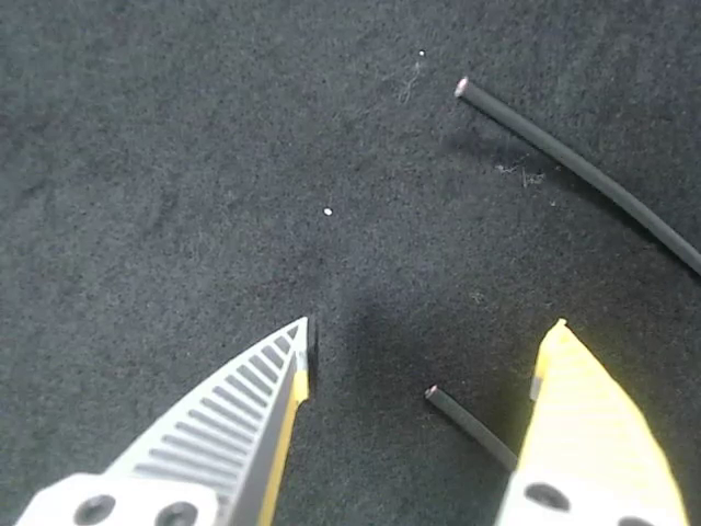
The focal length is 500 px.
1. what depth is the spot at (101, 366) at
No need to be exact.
About 6 in.
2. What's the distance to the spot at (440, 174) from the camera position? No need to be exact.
About 6 in.
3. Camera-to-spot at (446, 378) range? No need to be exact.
About 6 in.
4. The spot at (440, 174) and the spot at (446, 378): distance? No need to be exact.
About 2 in.
